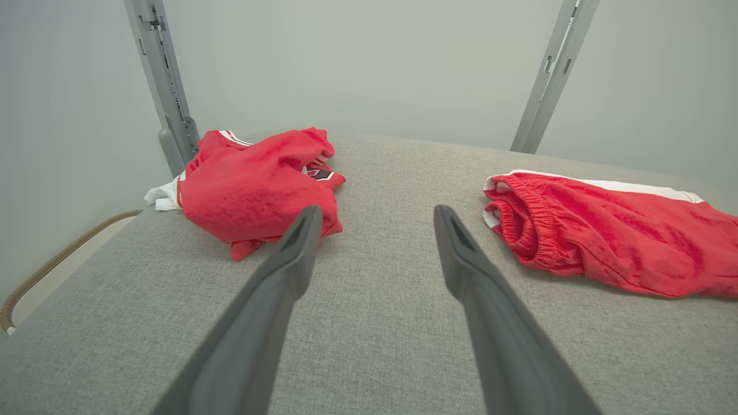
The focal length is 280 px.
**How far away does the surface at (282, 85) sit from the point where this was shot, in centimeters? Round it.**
Its depth is about 78cm.

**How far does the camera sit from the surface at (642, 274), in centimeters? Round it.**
Somewhere near 24cm.

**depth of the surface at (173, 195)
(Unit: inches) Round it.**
About 12in from the camera.

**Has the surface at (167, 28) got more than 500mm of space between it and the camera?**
Yes.

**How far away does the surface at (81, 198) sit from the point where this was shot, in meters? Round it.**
Estimated at 0.52m.

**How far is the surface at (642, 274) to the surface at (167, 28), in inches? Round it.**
About 42in, straight-line.

